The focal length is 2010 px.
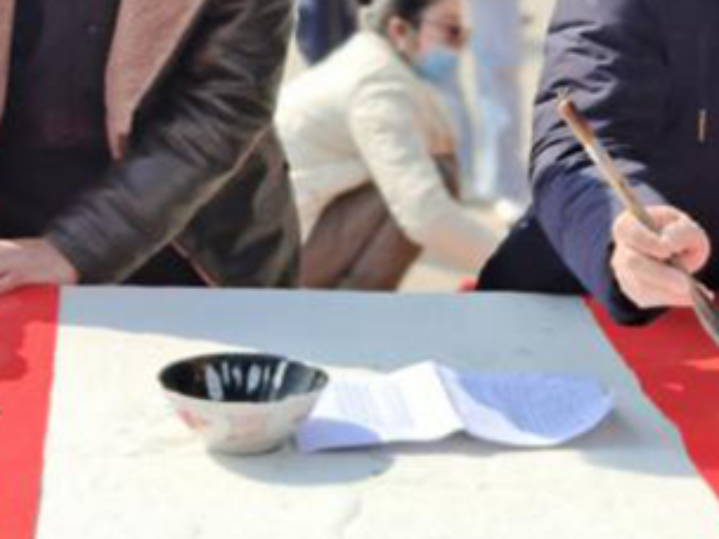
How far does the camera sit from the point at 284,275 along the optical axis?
8.63 feet

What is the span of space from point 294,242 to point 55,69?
447 millimetres

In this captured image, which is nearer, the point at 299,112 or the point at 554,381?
the point at 554,381

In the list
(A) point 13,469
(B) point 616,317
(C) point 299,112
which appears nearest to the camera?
(A) point 13,469

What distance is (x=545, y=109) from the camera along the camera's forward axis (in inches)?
85.8

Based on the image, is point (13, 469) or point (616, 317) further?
point (616, 317)

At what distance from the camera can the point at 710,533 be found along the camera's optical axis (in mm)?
1630

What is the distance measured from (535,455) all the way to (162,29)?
0.77 m

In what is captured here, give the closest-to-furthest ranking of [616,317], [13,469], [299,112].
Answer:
[13,469], [616,317], [299,112]

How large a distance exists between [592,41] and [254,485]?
683 millimetres

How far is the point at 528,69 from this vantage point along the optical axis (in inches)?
275

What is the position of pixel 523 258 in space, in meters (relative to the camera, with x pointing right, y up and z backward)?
(0.19, 0.01, -2.33)

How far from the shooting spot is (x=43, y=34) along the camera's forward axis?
2.33 meters

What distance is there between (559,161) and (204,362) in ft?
1.63

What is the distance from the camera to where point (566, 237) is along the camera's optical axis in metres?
2.08

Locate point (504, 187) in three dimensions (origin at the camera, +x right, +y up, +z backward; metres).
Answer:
(0.38, 0.22, -5.30)

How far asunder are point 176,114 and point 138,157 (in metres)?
0.07

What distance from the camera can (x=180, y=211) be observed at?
2.34 meters

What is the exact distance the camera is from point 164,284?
2.57 metres

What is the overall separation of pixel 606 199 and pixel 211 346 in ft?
1.40

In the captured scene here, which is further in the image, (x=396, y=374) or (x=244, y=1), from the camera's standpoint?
(x=244, y=1)

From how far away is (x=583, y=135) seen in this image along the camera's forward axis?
6.30 feet

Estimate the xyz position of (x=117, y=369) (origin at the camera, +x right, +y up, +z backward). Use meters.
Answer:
(-0.23, -0.10, -1.98)
